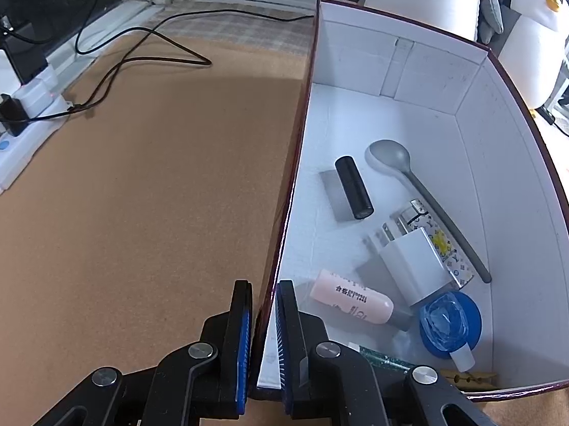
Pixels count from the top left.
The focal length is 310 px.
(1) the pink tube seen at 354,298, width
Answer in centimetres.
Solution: 2.1 cm
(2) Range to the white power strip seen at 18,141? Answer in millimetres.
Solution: 247 mm
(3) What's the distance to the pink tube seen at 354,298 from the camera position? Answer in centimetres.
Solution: 18.7 cm
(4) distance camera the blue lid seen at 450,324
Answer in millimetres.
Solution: 178 mm
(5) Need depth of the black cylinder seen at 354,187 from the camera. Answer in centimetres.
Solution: 24.0 cm
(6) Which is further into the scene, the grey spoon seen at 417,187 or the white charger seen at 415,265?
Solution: the grey spoon
